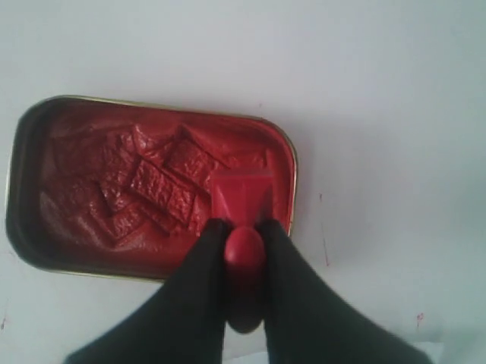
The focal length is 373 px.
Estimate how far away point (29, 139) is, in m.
0.183
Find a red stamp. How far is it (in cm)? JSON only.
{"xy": [241, 199], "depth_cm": 11.0}
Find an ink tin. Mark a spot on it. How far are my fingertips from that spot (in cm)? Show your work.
Where the fingertips would meet: at (240, 263), depth ≈ 12.0 cm
Ink tin: at (115, 190), depth ≈ 18.7 cm
Ahead = object depth - fingertip depth = 18.7 - 12.0 = 6.7 cm
Right of the fingertips ≈ -6.3 cm
Down from the fingertips ≈ -1.9 cm
Distance = √(ahead² + right² + down²) = √(6.7² + (-6.3)² + (-1.9)²) = 9.4 cm
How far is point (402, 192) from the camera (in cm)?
19.8
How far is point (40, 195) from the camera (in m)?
0.183
